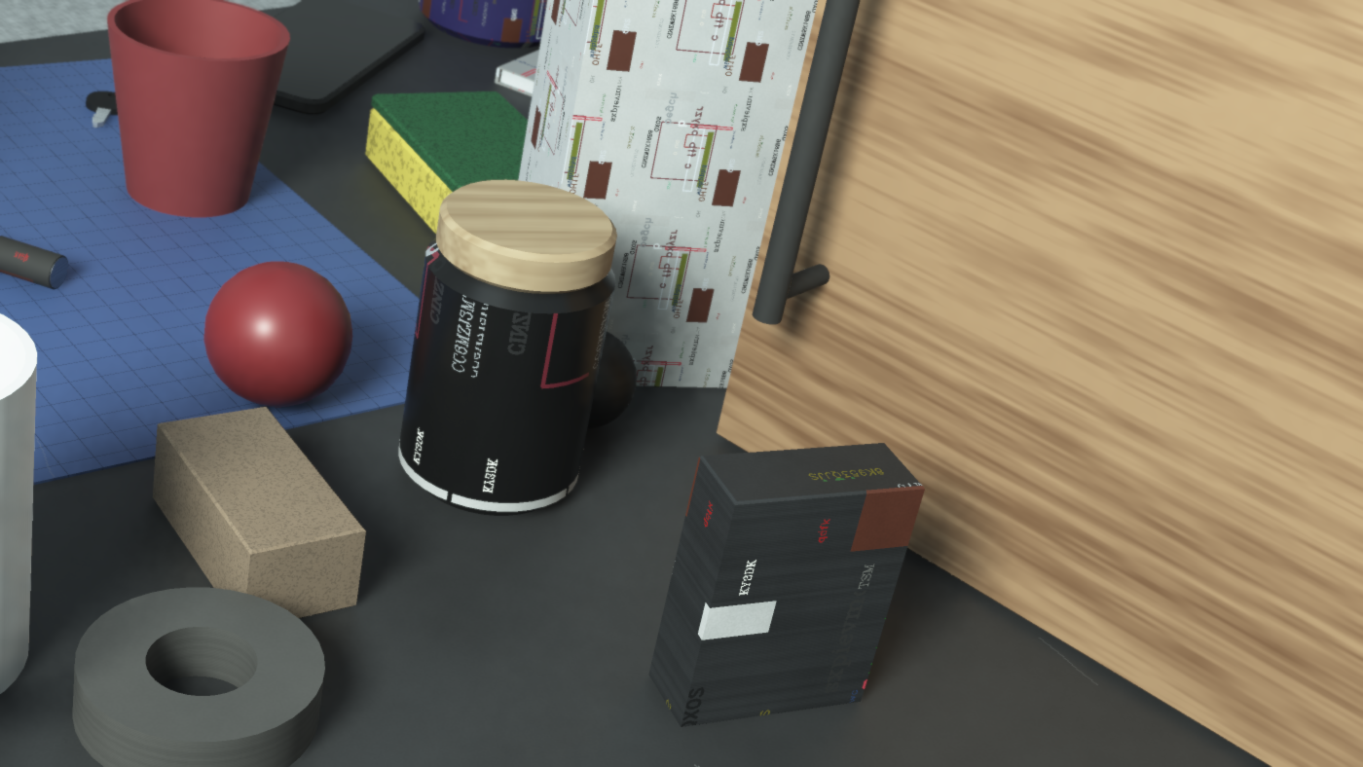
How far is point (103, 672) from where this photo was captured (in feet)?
1.765

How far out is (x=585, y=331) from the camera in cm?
64.7

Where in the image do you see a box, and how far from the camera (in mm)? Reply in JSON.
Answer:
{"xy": [783, 580], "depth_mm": 578}

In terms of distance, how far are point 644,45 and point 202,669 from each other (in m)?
0.281

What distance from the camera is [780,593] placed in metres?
0.581

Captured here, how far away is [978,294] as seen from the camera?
0.656 meters

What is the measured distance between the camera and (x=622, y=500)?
0.703 meters

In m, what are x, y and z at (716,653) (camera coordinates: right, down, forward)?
(0.011, 0.084, 0.583)

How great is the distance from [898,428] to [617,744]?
0.178 m

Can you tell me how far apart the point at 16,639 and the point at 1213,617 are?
15.04 inches

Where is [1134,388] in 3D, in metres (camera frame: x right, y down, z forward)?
(0.151, 0.002, 0.627)

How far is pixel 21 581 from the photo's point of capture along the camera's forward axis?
54.2 centimetres

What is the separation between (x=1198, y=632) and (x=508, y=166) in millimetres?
391

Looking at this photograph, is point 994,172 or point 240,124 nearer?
point 994,172

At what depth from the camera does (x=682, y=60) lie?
2.322 feet

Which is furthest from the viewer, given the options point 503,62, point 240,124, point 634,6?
point 503,62

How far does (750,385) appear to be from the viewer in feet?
2.414

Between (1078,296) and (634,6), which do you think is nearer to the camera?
(1078,296)

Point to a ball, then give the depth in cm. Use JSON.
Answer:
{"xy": [277, 334], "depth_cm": 67.8}
